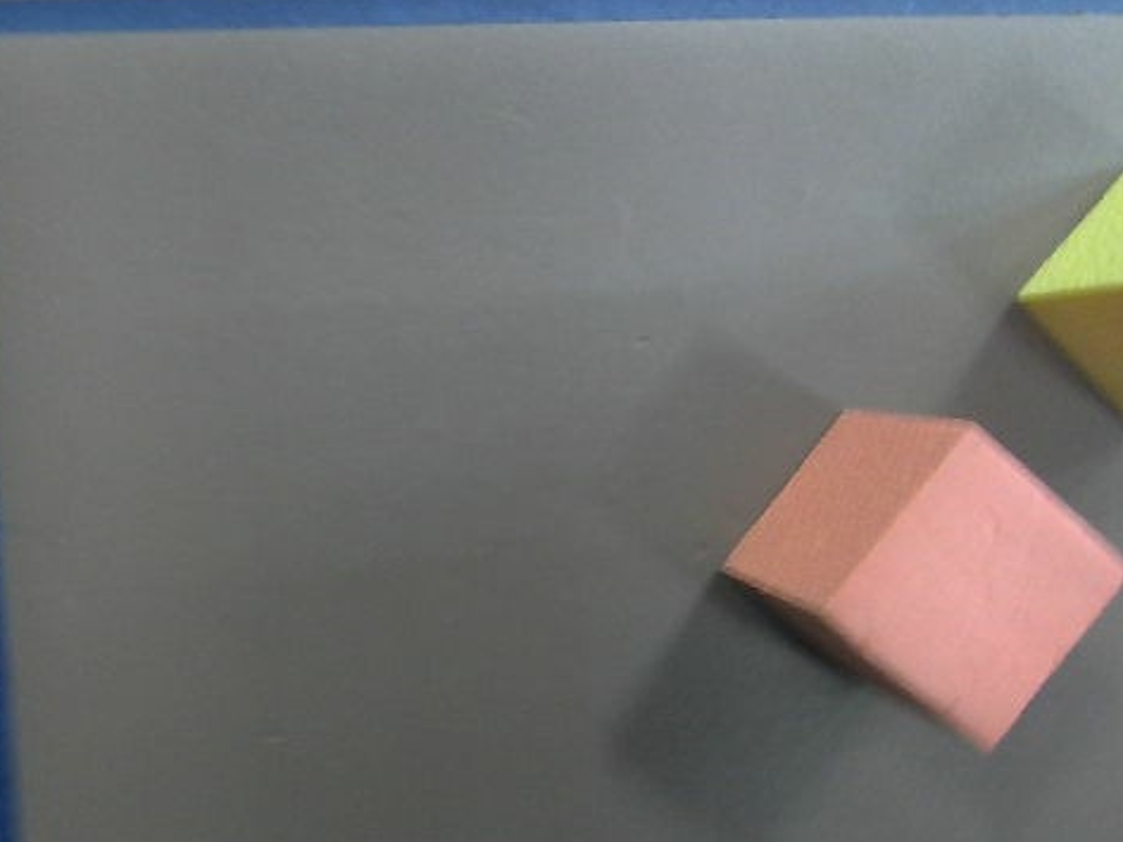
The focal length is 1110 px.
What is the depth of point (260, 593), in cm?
31.5
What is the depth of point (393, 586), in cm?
32.0
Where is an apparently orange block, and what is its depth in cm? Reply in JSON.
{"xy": [912, 548], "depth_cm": 27.6}
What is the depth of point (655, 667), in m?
0.33
